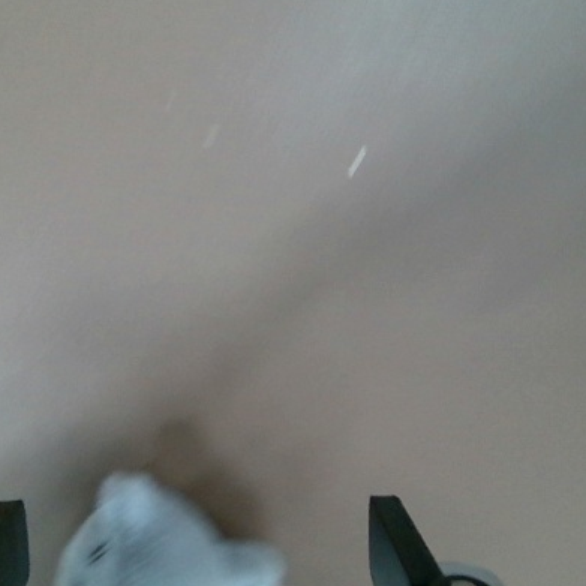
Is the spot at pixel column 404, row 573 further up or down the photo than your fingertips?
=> Down
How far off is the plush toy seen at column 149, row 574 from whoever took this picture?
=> 24.8 centimeters
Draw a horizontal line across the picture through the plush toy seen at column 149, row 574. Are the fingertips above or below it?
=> Above
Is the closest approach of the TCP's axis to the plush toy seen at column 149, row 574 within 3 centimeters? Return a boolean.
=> False
